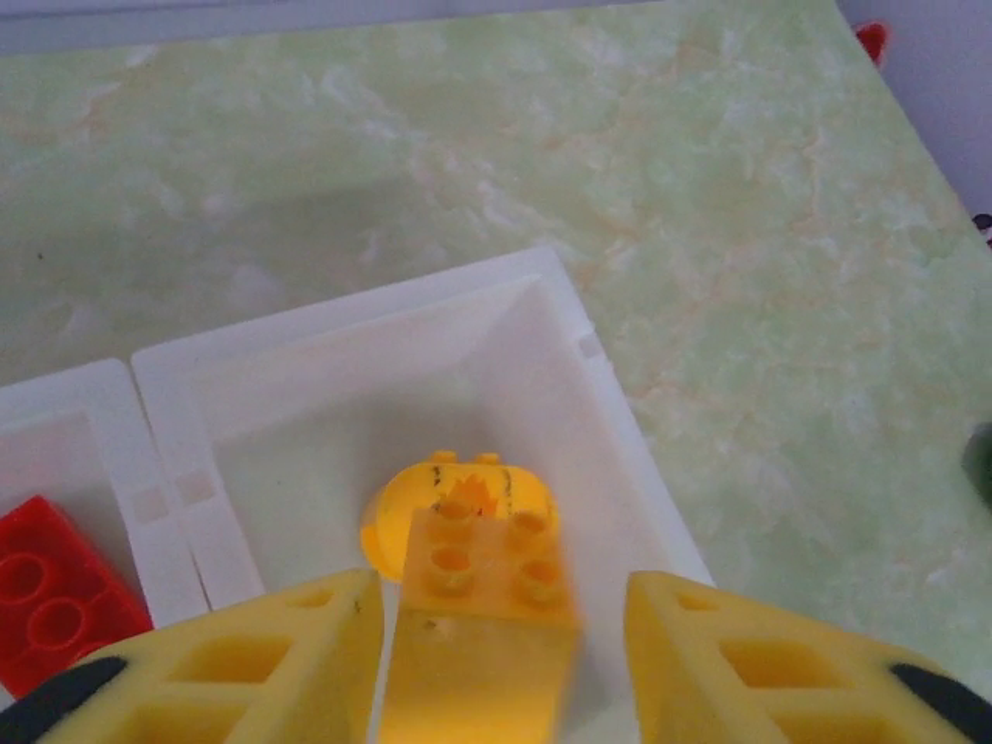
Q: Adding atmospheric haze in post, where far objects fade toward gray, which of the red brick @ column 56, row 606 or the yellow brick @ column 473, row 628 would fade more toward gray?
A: the red brick
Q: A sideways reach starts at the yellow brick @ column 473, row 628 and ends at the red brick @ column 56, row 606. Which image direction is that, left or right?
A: left
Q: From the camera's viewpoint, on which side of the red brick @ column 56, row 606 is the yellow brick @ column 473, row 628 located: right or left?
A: right
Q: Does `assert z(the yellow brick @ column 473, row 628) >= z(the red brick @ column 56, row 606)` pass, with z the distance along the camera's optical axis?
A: no
